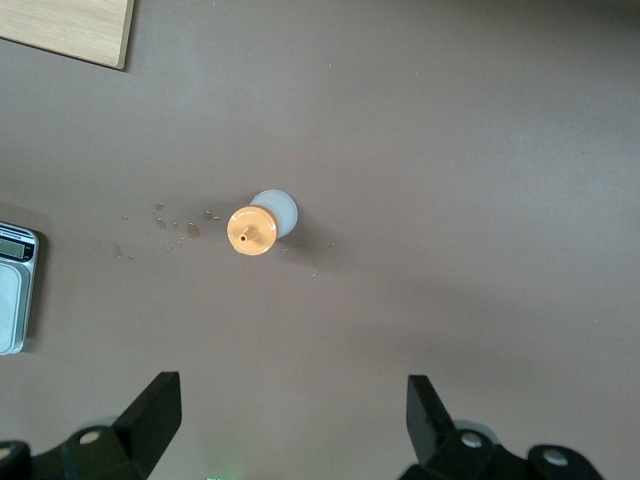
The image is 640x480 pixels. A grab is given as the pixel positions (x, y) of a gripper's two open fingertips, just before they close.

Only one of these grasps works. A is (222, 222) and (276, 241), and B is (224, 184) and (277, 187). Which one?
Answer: A

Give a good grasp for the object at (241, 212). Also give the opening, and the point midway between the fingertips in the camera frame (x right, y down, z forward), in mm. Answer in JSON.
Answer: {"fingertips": [[238, 206], [258, 268]], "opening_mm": 70, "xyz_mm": [-78, -4, 408]}

